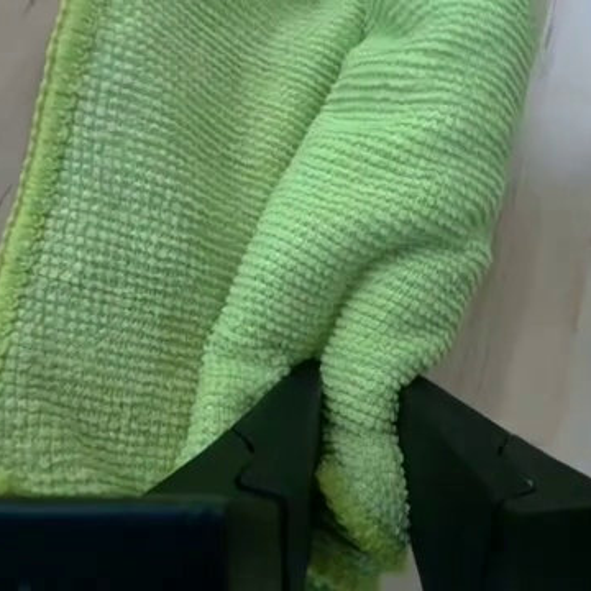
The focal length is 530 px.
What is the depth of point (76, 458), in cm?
9.4
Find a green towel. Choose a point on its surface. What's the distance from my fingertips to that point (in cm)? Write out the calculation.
Where the fingertips would meet: pixel (360, 393), depth ≈ 11.0 cm
Green towel: pixel (229, 289), depth ≈ 10.8 cm
Forward = object depth - fingertip depth = 10.8 - 11.0 = -0.2 cm
Right of the fingertips ≈ -2.7 cm
Down from the fingertips ≈ -2.1 cm
Total distance = √(forward² + right² + down²) = √((-0.2)² + (-2.7)² + (-2.1)²) = 3.4 cm
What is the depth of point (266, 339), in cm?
9.6
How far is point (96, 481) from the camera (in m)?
0.10
